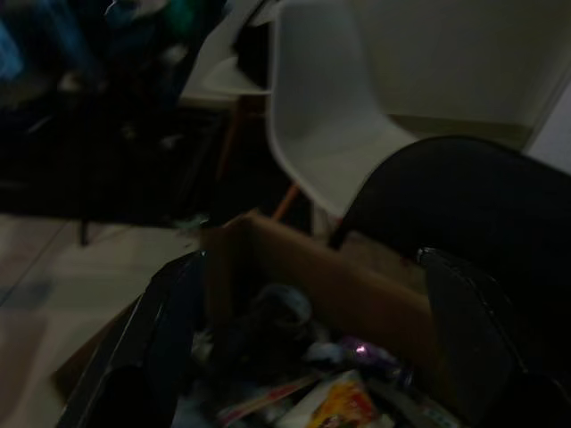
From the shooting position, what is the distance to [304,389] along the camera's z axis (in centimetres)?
37.8

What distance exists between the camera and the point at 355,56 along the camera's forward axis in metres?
0.96

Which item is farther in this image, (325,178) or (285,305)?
(325,178)

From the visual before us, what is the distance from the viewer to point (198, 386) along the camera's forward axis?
34.6 cm

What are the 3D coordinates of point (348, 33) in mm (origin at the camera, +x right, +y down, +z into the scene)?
(159, -450, 929)

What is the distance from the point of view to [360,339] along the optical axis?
48.1cm

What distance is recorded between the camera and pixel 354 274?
0.44 metres

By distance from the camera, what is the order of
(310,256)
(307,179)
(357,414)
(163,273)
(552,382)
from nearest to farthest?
1. (552,382)
2. (163,273)
3. (357,414)
4. (310,256)
5. (307,179)

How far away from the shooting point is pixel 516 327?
0.07m

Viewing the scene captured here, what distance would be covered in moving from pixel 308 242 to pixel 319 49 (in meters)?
0.62

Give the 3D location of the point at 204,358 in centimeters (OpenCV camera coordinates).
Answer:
(-8.2, 14.9, 36.2)

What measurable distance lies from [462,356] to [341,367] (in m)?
0.36

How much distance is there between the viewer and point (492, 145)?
422 millimetres

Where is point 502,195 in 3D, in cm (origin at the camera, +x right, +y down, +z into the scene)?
(24.0, -1.5, 40.1)

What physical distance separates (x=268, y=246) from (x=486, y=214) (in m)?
0.27

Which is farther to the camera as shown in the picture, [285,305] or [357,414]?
[285,305]

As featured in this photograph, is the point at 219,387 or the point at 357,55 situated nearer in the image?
the point at 219,387

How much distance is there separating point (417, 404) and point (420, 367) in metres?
0.04

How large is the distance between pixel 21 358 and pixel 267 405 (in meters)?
0.83

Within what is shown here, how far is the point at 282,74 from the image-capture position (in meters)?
0.87

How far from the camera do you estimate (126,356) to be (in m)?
0.07

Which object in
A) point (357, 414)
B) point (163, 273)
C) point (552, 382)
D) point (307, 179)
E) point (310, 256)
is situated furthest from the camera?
point (307, 179)

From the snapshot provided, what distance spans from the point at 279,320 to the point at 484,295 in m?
0.35
